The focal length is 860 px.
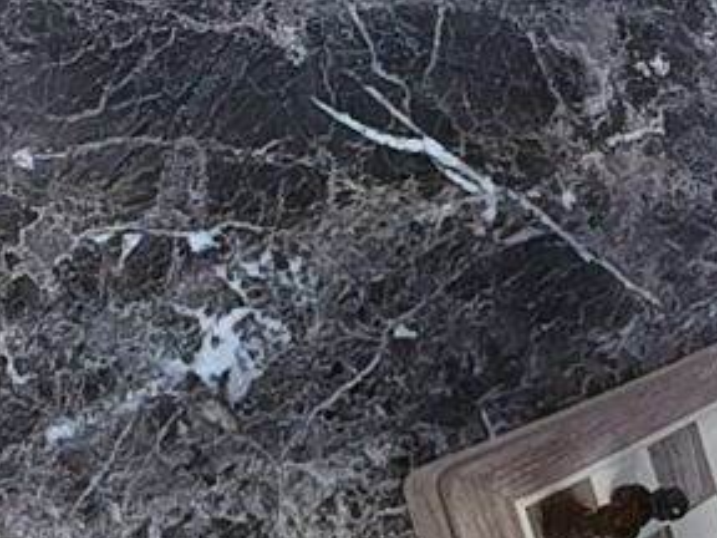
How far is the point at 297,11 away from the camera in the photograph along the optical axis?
0.304 m

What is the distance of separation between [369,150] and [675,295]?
0.155 metres

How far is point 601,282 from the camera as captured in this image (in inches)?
13.33

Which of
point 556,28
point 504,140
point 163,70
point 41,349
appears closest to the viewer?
point 41,349

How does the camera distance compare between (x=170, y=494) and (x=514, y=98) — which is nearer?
(x=170, y=494)

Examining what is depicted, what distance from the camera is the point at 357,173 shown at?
0.298 metres

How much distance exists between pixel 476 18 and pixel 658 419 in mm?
179

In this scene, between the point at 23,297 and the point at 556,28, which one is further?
the point at 556,28

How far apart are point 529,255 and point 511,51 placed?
0.090m

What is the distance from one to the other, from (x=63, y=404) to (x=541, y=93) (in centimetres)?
22.9

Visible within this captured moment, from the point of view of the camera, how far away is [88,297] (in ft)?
0.803

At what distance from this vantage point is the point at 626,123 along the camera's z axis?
371 millimetres

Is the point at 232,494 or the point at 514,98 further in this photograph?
the point at 514,98

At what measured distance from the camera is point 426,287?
299 mm

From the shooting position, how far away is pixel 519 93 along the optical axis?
344 millimetres

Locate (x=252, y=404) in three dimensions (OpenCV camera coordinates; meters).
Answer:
(-0.033, 0.041, 0.260)

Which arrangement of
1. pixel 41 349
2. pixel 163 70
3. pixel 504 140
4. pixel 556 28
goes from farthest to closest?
pixel 556 28 > pixel 504 140 > pixel 163 70 > pixel 41 349

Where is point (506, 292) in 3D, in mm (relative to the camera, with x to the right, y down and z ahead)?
(55, 9, 315)

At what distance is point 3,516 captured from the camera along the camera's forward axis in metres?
0.217

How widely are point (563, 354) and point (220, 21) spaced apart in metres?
0.177

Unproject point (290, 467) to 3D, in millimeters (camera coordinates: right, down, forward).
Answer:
(-22, 61, 260)

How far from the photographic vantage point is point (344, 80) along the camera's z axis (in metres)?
0.306

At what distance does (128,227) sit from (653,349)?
0.218 meters
